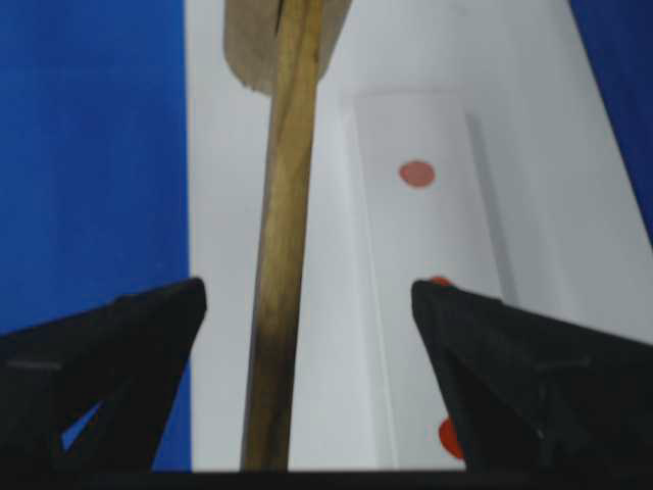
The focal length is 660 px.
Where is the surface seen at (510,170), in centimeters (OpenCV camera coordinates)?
(9.5, -4.2, 33.6)

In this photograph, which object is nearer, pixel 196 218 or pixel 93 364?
pixel 93 364

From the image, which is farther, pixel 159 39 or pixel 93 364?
pixel 159 39

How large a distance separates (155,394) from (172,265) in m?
0.197

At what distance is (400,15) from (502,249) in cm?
15.0

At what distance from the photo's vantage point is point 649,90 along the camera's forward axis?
0.361 meters

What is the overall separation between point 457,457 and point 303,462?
0.065 m

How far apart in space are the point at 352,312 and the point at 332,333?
0.014 meters

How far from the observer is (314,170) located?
1.106 ft

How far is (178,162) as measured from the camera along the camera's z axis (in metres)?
0.344

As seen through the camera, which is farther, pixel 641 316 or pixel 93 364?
pixel 641 316

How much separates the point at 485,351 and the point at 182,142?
274 millimetres

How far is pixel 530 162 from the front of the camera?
1.109 ft

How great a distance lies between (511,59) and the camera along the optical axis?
363mm

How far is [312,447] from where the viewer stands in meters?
0.283

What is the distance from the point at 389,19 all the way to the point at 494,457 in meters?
0.307

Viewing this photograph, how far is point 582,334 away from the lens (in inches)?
3.79

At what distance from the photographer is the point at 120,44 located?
373 mm

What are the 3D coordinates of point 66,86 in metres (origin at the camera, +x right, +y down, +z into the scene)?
(-0.140, -0.092, 0.363)

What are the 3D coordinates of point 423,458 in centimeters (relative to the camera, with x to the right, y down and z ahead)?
(4.0, 8.0, 26.1)

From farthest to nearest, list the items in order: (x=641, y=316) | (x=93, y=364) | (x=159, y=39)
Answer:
1. (x=159, y=39)
2. (x=641, y=316)
3. (x=93, y=364)

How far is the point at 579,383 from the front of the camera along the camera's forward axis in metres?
0.081

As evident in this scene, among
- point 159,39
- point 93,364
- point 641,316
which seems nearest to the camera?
point 93,364
